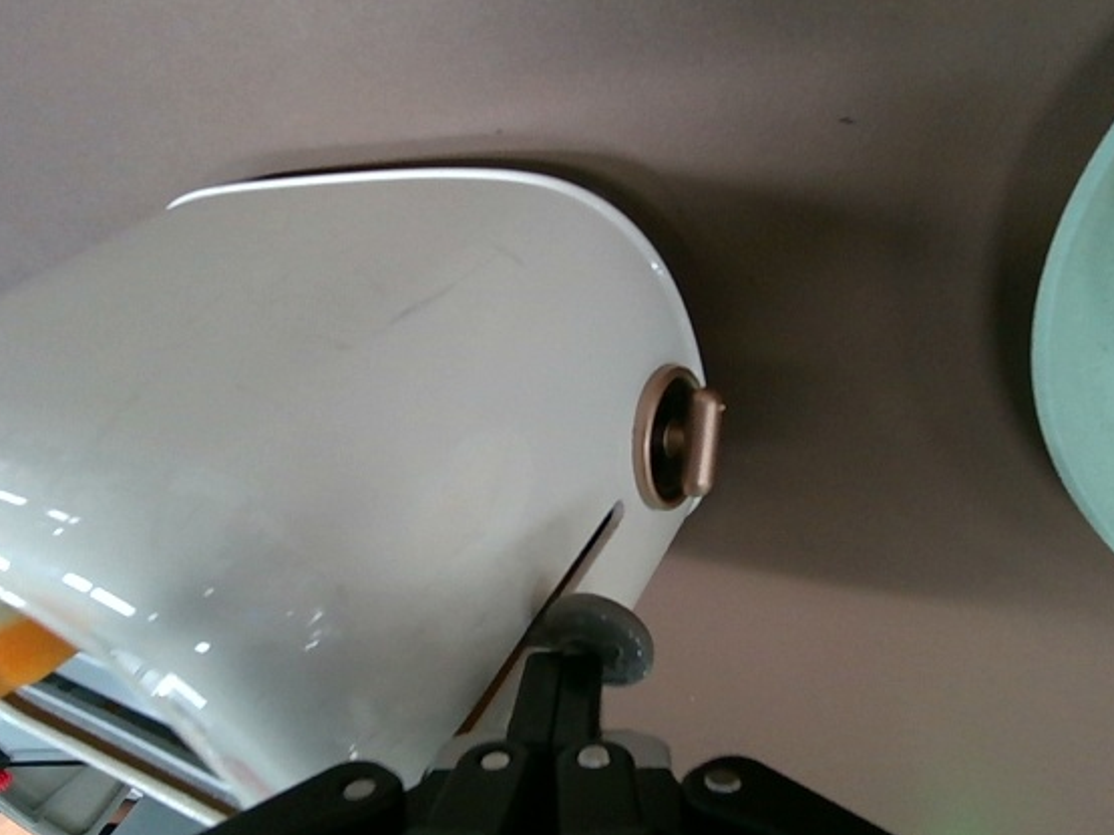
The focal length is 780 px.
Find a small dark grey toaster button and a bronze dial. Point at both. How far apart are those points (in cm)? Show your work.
Small dark grey toaster button: pixel (606, 642), depth ≈ 15.3 cm
Bronze dial: pixel (682, 439), depth ≈ 20.8 cm
Difference in the image plane ≈ 4.3 cm
Depth difference = 20.8 - 15.3 = 5.5 cm
Total distance = √(difference in the image plane² + depth difference²) = √(4.3² + 5.5²) = 7.0 cm
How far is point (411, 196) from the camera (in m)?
0.213
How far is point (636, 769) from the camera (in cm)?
10.8
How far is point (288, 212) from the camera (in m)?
0.222
